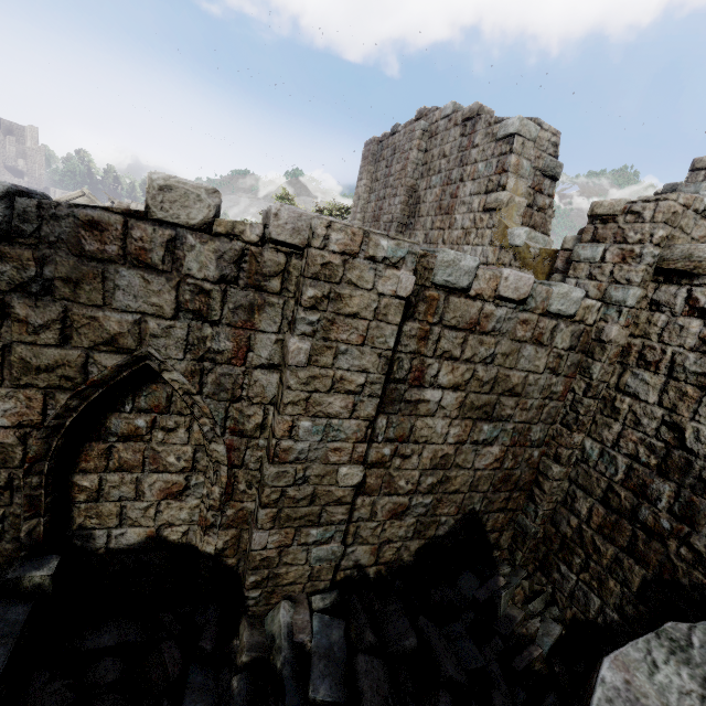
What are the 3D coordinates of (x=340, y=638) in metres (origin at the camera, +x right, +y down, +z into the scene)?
(-0.17, 3.77, 4.67)

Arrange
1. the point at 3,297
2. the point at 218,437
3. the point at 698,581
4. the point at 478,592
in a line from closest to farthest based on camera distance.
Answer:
the point at 3,297 < the point at 218,437 < the point at 698,581 < the point at 478,592

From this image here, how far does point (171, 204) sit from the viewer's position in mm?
3539

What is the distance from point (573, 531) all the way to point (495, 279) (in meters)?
4.91

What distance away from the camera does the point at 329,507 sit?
4926 millimetres

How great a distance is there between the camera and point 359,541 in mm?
5781

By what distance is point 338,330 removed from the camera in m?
4.19

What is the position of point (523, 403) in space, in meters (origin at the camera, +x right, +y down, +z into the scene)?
(2.97, 0.87, 6.15)

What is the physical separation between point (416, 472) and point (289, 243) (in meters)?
4.05

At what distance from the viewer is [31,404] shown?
3.67 m

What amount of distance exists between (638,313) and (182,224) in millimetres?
6966

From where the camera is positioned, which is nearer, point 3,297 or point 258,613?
point 3,297

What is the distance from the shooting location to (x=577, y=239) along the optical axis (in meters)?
6.93

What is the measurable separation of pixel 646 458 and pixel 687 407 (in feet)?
3.21

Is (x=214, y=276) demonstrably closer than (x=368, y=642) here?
Yes

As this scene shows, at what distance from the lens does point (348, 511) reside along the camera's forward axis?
5.05 meters

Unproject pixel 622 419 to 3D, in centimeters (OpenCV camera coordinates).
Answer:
(453, 112, 593)

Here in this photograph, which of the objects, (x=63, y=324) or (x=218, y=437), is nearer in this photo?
(x=63, y=324)

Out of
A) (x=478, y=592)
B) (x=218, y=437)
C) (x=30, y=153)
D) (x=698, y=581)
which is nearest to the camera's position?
(x=218, y=437)

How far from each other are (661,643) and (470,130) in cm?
1267

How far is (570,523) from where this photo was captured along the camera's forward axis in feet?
21.3

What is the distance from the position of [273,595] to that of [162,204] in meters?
5.23

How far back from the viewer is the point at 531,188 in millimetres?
9875
